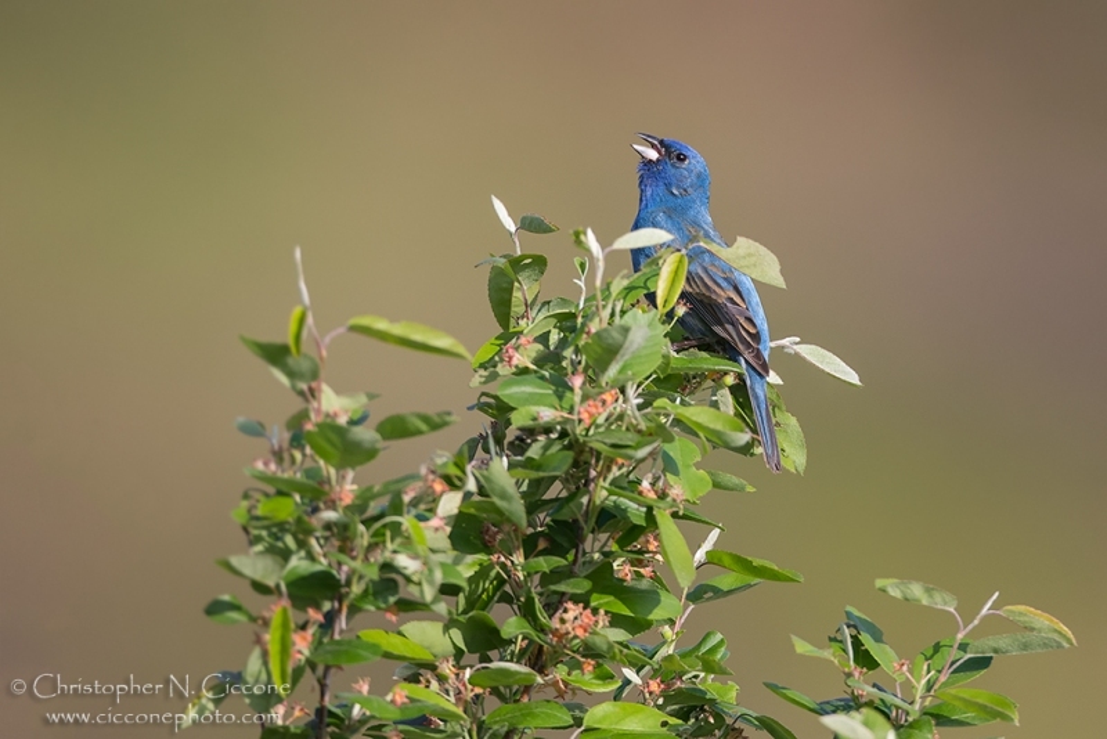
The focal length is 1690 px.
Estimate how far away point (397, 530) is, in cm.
33.1
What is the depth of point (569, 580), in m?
0.36
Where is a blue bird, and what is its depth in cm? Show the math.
Pixel: (706, 271)
Edge pixels: (642, 133), (778, 471)
Size in pixels = √((778 − 642)² + (471 − 133)²) = 364 px
Real size ≈ 13.0 cm
Depth = focal length × real size / size in pixels = 1690 × 13.0 / 364 = 60.4 cm
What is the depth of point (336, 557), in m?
0.33
